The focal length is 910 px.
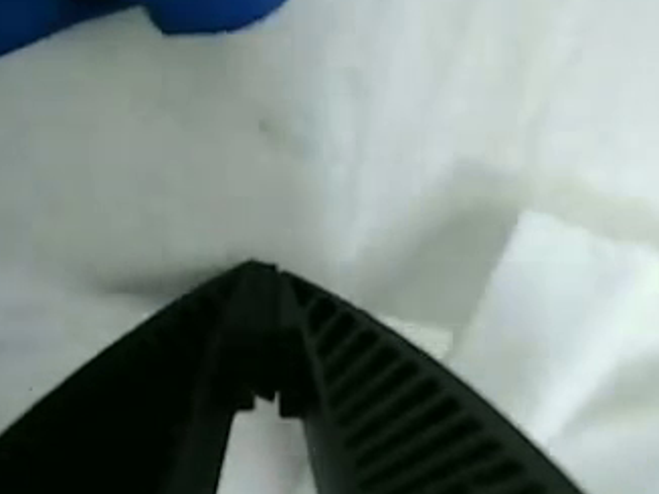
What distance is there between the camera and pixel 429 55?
10.5cm

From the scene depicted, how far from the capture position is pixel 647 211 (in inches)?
4.60

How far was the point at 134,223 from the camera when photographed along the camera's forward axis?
11.5 cm

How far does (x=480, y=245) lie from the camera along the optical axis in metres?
0.119

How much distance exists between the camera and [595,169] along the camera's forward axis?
0.113m

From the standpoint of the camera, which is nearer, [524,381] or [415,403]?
[415,403]

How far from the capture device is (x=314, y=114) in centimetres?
10.8

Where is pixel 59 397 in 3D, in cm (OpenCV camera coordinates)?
(-2.9, 1.6, 10.0)

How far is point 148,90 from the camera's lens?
0.347 feet

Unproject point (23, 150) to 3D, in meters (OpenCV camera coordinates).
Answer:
(-0.037, -0.012, 0.109)

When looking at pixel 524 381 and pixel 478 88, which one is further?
pixel 524 381

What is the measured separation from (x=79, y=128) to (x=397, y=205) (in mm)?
40

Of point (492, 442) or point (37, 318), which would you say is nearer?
point (492, 442)

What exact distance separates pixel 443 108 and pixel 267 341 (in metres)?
0.036

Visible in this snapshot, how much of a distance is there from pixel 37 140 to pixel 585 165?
0.219ft

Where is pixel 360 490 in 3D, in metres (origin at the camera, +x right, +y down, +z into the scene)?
(0.003, 0.023, 0.091)

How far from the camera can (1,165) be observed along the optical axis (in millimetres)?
110

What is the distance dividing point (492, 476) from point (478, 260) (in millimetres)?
35

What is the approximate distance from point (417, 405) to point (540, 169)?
0.034 m

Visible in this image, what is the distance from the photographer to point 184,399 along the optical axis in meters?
0.102
